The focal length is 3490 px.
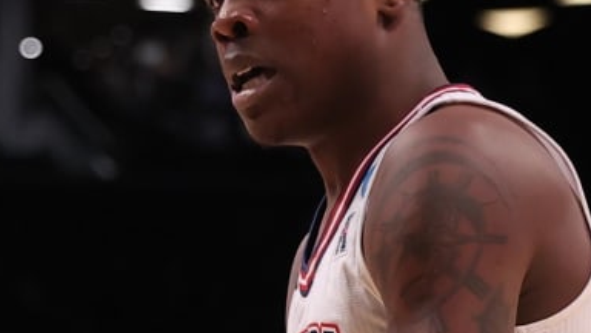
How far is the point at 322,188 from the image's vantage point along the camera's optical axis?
14.6 m

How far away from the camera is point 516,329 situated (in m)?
3.36

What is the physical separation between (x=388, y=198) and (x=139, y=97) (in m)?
11.9

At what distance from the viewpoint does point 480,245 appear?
3181 mm

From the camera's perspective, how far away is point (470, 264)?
3.17 m

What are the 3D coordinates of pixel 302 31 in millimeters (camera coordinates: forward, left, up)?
(3597, -7, 139)

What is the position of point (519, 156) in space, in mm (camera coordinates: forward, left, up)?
(3325, -213, 10)

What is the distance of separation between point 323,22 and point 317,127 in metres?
0.16

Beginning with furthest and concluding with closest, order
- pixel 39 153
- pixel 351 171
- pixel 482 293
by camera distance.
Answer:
1. pixel 39 153
2. pixel 351 171
3. pixel 482 293

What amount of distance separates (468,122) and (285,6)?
315mm

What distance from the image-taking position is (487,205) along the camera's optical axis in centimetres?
322

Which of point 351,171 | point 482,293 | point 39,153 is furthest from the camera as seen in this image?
point 39,153

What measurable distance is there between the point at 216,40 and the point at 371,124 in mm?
188

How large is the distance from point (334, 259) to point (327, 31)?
25cm

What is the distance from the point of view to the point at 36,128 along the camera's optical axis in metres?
14.8

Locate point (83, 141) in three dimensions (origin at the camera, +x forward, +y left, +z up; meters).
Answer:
(14.66, 0.89, 0.11)

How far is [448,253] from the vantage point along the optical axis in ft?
10.4

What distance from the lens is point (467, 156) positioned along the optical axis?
327 cm

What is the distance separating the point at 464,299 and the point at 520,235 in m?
0.13

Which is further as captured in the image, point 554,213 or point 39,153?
point 39,153

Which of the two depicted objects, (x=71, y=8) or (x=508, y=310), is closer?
(x=508, y=310)

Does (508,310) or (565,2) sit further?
(565,2)

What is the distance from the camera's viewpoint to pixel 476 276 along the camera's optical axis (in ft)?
10.4
